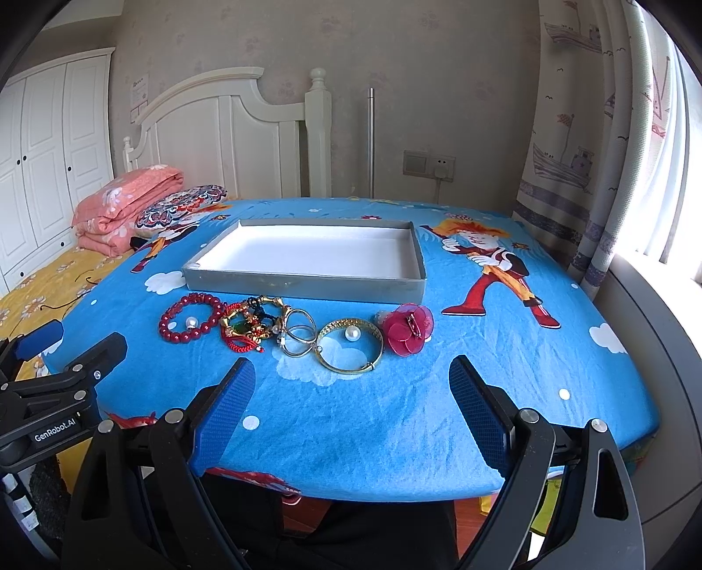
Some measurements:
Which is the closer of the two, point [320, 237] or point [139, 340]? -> Point [139, 340].
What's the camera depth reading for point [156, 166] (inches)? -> ~38.3 in.
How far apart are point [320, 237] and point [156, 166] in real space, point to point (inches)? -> ~46.9 in.
